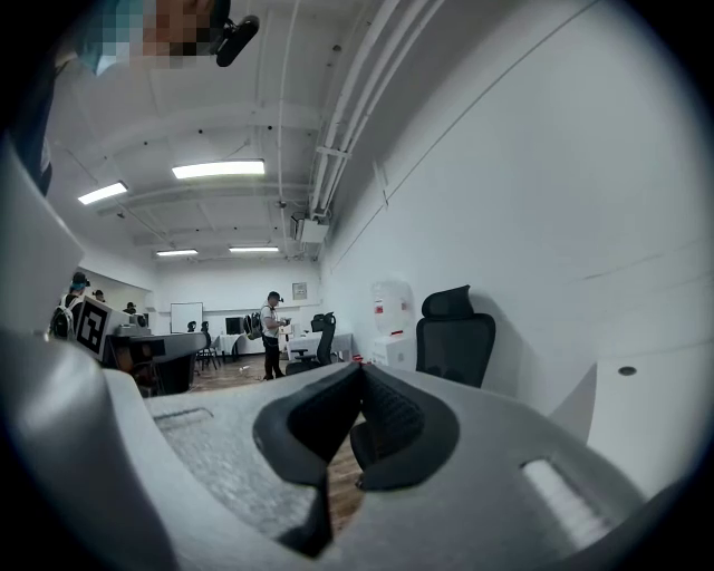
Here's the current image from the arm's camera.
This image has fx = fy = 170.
- How far away does the spot at pixel (299, 317) sit from the point where this was shot in centimeters?
- 531 centimetres
- ok so the spot at pixel (307, 160) and the spot at pixel (254, 375), which one is further away from the camera in this shot
- The spot at pixel (254, 375)
- I'd like the distance from the camera to the spot at pixel (509, 214). Answer in centimeters.
- 61 centimetres
- I'd like to know the distance between the spot at pixel (254, 375) and the spot at pixel (299, 317). Answer in centimeters.
- 250 centimetres
- what is the distance from camera to the spot at pixel (300, 315) minus the distance to the spot at pixel (322, 145)
Answer in centimeters.
- 379 centimetres
- distance from camera to the spot at pixel (262, 330) in centimeters?
- 284 centimetres
- Find the real distance, not the image one, between the spot at pixel (509, 214) and the spot at pixel (322, 145). Answer in centimeters.
- 188 centimetres
